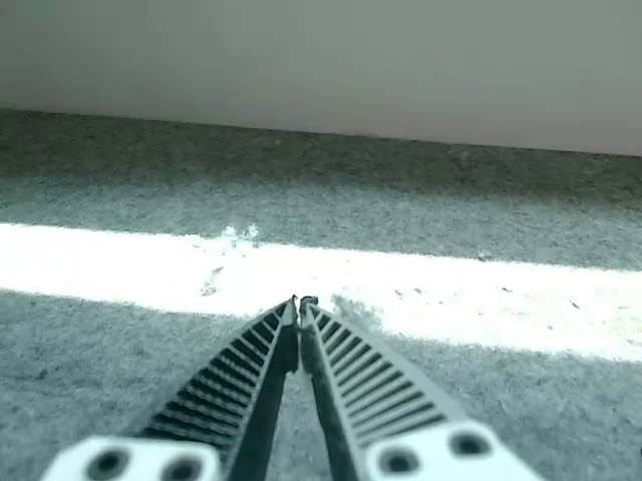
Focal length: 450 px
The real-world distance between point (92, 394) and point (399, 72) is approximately 35.3 centimetres.
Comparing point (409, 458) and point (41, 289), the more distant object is point (41, 289).
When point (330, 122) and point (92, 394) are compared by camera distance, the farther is point (330, 122).
